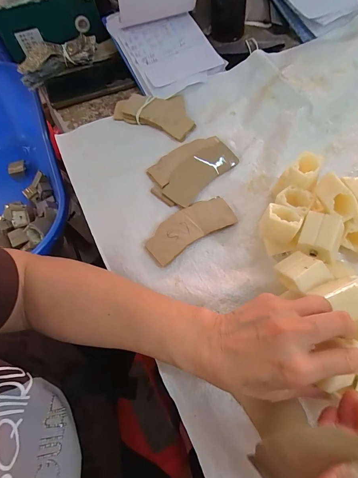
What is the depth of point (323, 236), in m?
0.261
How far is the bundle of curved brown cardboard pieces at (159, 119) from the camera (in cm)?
44.4
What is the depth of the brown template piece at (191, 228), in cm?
34.8
